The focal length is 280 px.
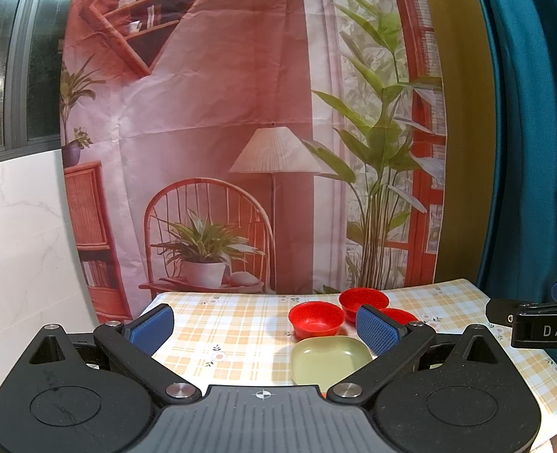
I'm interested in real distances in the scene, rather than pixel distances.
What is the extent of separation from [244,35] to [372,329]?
2.392ft

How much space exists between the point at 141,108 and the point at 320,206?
0.557 meters

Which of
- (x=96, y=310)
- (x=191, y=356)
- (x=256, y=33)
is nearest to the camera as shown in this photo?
(x=191, y=356)

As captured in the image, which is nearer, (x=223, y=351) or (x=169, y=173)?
(x=223, y=351)

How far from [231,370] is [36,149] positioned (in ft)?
3.514

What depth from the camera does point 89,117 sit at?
66.9 cm

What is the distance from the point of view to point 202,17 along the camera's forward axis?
0.582m

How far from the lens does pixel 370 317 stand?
123 mm

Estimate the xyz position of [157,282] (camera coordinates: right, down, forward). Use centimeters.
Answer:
(-37.9, 17.4, 81.7)

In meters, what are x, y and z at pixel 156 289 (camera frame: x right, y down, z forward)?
(-0.387, 0.201, 0.826)

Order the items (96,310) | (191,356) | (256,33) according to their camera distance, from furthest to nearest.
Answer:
1. (96,310)
2. (256,33)
3. (191,356)

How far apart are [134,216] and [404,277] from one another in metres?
0.804

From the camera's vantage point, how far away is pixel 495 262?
66.2 cm

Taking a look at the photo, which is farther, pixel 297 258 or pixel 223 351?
pixel 297 258

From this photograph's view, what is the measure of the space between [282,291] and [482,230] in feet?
2.219

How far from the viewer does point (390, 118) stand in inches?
24.86

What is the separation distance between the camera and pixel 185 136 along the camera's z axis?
682mm

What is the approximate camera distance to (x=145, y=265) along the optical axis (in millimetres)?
803

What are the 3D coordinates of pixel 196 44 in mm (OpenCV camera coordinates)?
(-207, -484, 607)

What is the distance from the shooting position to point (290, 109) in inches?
25.61

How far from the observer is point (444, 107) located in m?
0.602

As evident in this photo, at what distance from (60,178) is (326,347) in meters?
1.036

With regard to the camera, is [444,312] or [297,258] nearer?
[444,312]
